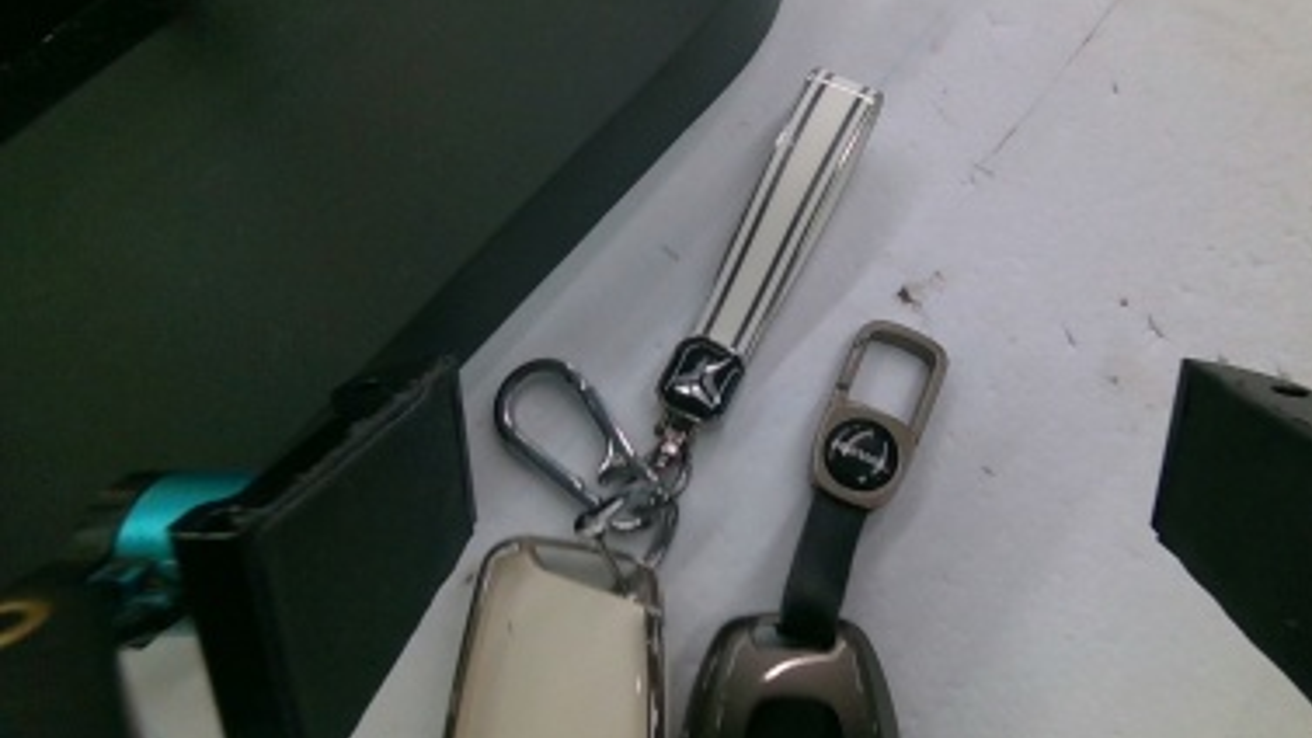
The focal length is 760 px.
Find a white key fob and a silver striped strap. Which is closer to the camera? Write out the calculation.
White key fob: at (555, 663), depth ≈ 13.9 cm
Silver striped strap: at (784, 224), depth ≈ 17.9 cm
Comparison: 13.9 < 17.9
Answer: white key fob
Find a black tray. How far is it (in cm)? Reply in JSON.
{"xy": [318, 158], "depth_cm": 18.9}
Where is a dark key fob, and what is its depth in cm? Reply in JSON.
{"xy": [791, 701], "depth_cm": 13.5}
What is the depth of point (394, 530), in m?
0.078
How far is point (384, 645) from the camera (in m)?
0.075
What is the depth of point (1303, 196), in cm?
19.0
